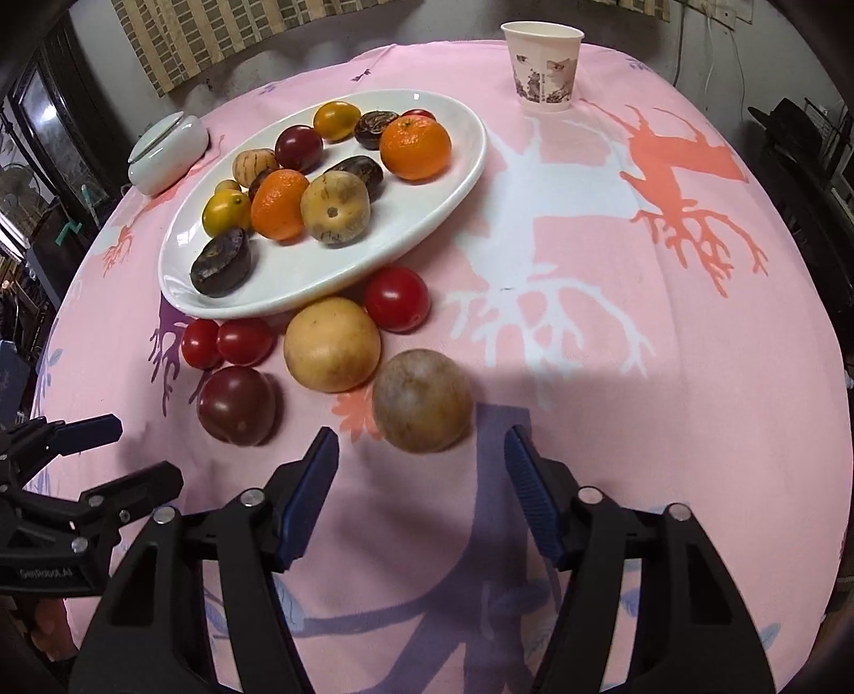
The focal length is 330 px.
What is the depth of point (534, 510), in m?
0.08
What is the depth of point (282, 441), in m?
0.15
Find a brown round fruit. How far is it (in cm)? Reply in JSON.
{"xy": [421, 401], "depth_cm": 11.5}
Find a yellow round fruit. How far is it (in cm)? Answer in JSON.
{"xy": [331, 344], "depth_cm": 13.3}
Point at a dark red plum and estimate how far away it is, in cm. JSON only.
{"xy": [236, 405], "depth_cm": 12.9}
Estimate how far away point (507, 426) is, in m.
0.13
